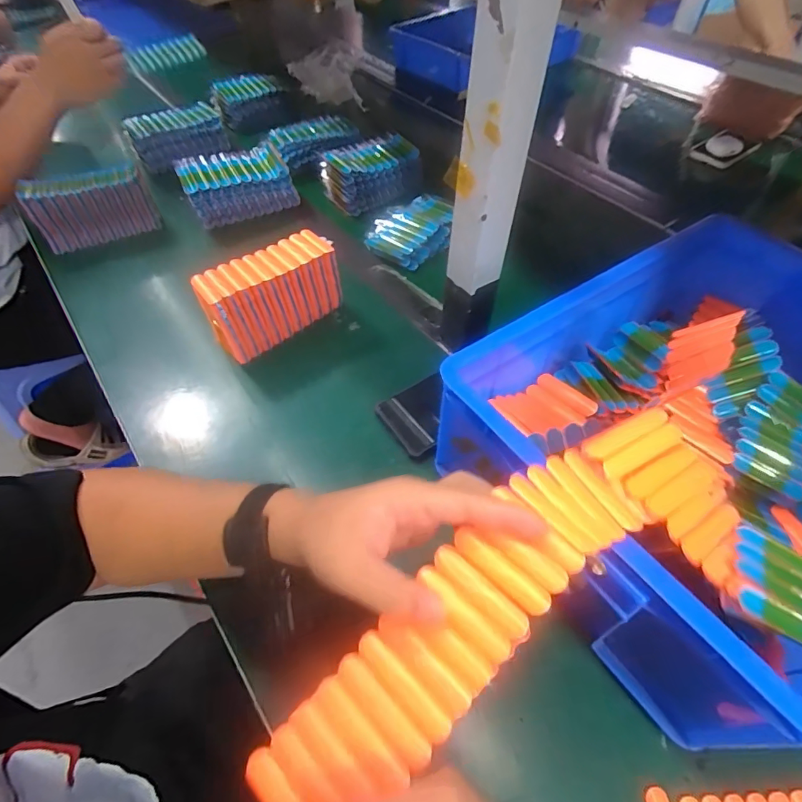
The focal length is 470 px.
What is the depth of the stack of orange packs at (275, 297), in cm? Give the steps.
Opposite edges: (207, 321), (337, 260)
Actual span ~ 17.4 cm
Span in pixels = sqrt((337 - 207)**2 + (321 - 260)**2) = 144 px
Depth = focal length * actual span / span in pixels = 470 * 17.4 / 144 = 56.8 cm
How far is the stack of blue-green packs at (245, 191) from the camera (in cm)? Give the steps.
Opposite edges: (186, 197), (289, 170)
Actual span ~ 16.7 cm
Span in pixels = sqrt((289 - 186)**2 + (197 - 170)**2) = 106 px
Depth = focal length * actual span / span in pixels = 470 * 16.7 / 106 = 74.0 cm
